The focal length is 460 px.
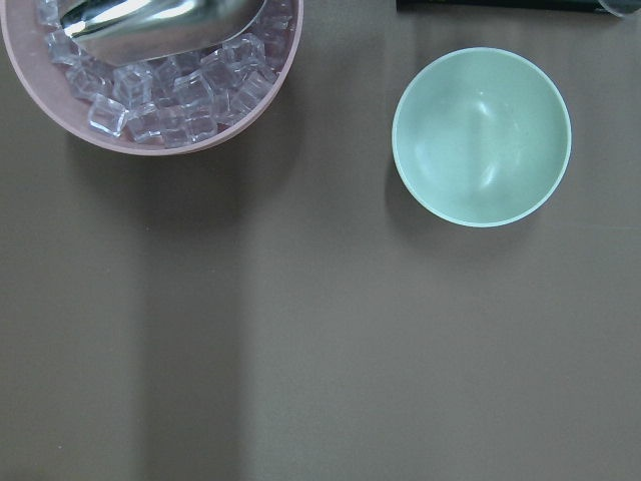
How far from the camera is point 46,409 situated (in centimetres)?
39.7

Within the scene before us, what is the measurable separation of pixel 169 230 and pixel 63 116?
0.123 metres

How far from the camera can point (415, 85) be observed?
0.350 meters

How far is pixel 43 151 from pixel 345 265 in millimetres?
278

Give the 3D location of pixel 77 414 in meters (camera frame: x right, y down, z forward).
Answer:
(-0.210, 0.151, 0.398)

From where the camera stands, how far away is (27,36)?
0.317 m

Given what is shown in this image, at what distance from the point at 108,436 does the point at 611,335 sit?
1.466 feet

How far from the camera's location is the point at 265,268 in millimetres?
402

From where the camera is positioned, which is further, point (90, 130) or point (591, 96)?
point (591, 96)

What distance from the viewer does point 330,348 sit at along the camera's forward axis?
40.2cm

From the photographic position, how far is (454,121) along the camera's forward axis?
1.310 feet

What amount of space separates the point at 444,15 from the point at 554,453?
0.396m

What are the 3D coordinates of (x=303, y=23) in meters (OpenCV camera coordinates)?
(-0.016, -0.188, 0.403)

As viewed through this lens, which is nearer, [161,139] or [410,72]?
[161,139]

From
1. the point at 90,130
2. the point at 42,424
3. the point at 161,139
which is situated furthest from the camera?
the point at 42,424

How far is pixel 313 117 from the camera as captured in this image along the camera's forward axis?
0.403m

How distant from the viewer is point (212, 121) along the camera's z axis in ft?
1.153

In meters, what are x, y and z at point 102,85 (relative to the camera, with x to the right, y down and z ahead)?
(-0.162, -0.113, 0.341)

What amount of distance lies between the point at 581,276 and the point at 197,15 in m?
0.372

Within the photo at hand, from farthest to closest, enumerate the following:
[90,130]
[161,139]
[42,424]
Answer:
[42,424] > [161,139] > [90,130]

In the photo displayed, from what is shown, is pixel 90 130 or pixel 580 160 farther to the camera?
pixel 580 160

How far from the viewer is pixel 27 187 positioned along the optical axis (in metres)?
0.398

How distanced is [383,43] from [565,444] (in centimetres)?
38.6
